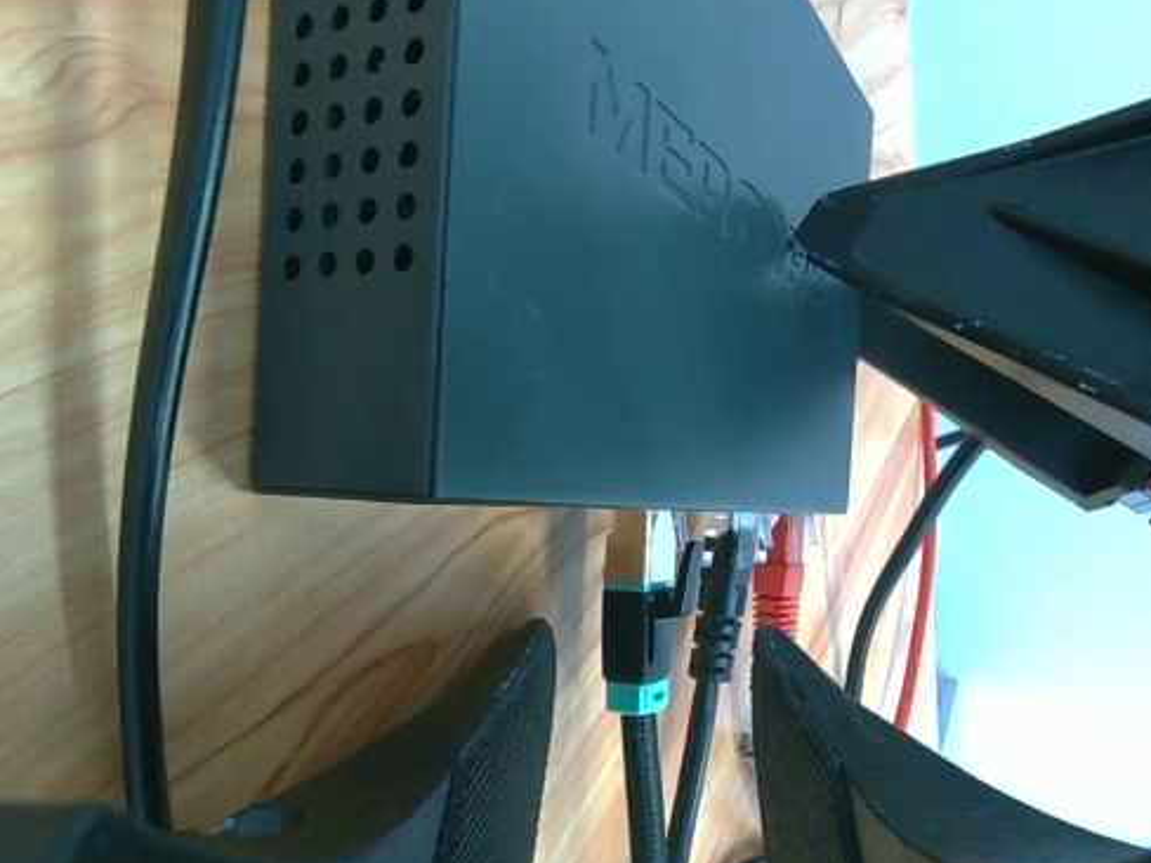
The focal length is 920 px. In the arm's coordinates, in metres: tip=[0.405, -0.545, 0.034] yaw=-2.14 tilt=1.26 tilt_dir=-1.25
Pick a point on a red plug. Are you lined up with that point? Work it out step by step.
Red plug: pixel (784, 574)
Where the gripper would land if lowered straight down: (634, 648)
Offset right in the picture ≈ 0.081 m
Offset up in the picture ≈ 0.005 m
Picture right, in the arm's axes = (cos(yaw), sin(yaw)) = (cos(-2.14), sin(-2.14)) = (-0.539, -0.842)
Picture up, in the arm's axes = (-sin(yaw), cos(yaw)) = (0.842, -0.539)
Move = offset right × picture right + offset up × picture up = 0.081 × (-0.539, -0.842) + 0.005 × (0.842, -0.539) = (-0.039, -0.071) m
Target = tip + move = (0.405, -0.545) + (-0.039, -0.071) = (0.366, -0.616) m
Distance to move = √((-0.039)² + (-0.071)²) = 0.081 m
Lined up (within 0.02 m)? 0.081 ≥ 0.02, so no
